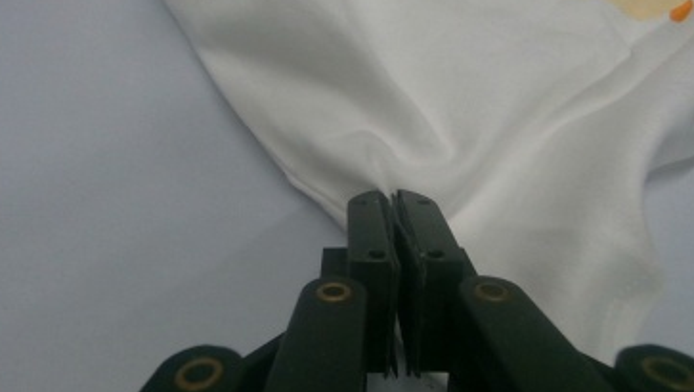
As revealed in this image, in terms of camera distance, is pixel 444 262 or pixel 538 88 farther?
pixel 538 88

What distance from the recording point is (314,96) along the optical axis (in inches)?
5.24

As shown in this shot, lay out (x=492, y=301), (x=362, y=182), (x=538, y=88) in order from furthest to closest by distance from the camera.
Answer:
(x=538, y=88), (x=362, y=182), (x=492, y=301)

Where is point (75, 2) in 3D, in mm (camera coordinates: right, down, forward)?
(-99, -71, 152)

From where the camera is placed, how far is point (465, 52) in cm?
15.6

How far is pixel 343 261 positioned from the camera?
0.086 meters

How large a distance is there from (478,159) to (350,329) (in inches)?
3.38

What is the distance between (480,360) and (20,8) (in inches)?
7.31

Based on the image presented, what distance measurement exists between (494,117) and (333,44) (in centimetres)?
5.9

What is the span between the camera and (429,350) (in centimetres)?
7.5

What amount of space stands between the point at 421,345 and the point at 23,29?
17.0cm

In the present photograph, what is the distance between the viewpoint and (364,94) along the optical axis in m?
0.131

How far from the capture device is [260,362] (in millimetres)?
62

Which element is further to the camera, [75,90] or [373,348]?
[75,90]

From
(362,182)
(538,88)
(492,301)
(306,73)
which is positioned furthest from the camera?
(538,88)

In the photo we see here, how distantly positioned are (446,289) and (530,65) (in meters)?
0.118

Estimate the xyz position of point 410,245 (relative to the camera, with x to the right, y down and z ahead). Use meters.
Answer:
(0.012, 0.010, 0.081)

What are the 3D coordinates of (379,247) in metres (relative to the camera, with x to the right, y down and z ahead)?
(0.006, 0.010, 0.079)

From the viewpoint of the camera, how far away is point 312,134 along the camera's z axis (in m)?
0.123

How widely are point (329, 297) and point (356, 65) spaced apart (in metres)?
0.084

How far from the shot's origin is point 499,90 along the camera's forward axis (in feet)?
0.484

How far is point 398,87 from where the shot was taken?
13.4cm

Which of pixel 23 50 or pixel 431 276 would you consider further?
pixel 23 50
